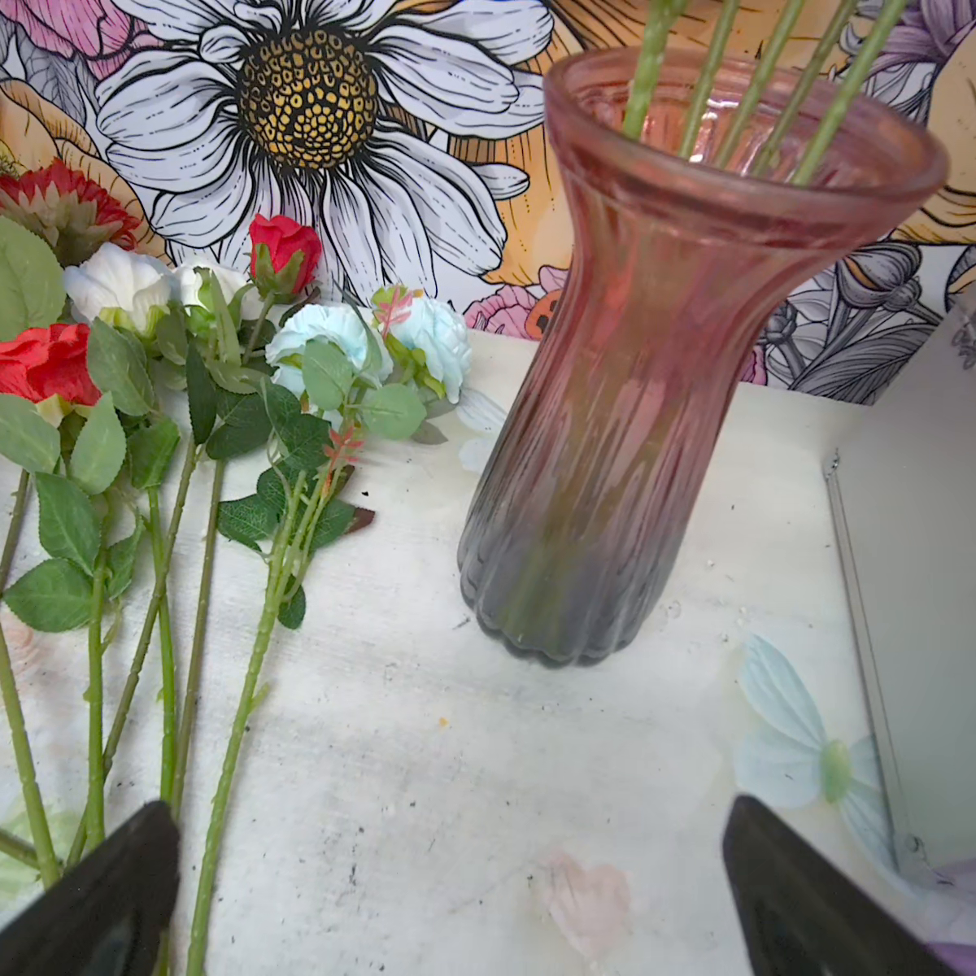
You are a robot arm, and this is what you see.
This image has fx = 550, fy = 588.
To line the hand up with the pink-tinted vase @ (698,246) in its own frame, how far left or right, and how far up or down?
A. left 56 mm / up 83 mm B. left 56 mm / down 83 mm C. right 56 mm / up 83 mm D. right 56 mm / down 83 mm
C
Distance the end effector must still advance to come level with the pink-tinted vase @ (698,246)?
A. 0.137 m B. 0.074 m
B
